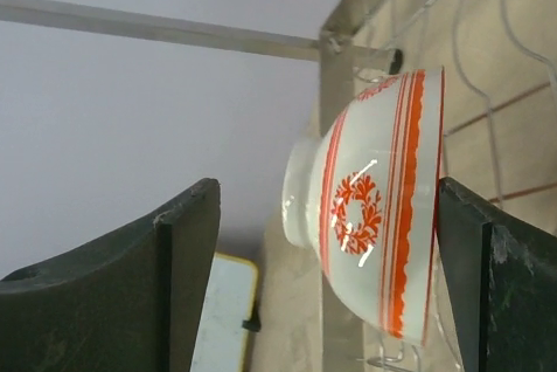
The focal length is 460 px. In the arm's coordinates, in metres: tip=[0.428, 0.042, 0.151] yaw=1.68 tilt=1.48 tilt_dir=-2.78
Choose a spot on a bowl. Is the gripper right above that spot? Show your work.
Bowl: pixel (360, 184)
Spot straight below the gripper: (329, 189)
Gap right in the image ≈ 0.011 m
Gap up in the image ≈ 0.000 m
Image right, in the arm's axes = (cos(yaw), sin(yaw)) = (cos(1.68), sin(1.68)) = (-0.109, 0.994)
Image up, in the arm's axes = (-sin(yaw), cos(yaw)) = (-0.994, -0.109)
Move = gap right × image right + gap up × image up = 0.011 × (-0.109, 0.994) + 0.000 × (-0.994, -0.109) = (-0.001, 0.011) m
Target = tip + move = (0.428, 0.042) + (-0.001, 0.011) = (0.427, 0.053) m
Length of the move = √((-0.001)² + 0.011²) = 0.011 m
Lined up (within 0.02 m)? 0.011 < 0.02, so yes
